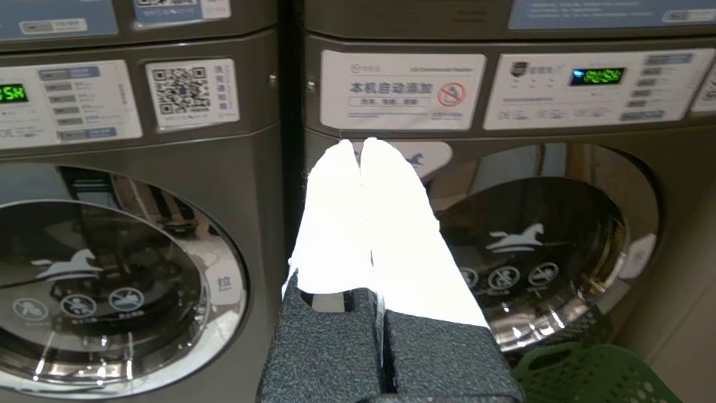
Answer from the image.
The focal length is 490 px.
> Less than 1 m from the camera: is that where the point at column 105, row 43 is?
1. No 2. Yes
2
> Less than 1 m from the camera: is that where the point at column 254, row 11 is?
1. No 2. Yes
2
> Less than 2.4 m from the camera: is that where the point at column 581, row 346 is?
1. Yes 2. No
1
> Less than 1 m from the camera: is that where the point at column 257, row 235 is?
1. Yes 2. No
1
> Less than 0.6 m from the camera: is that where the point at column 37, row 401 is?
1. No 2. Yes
1
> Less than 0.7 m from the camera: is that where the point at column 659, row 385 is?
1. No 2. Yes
1
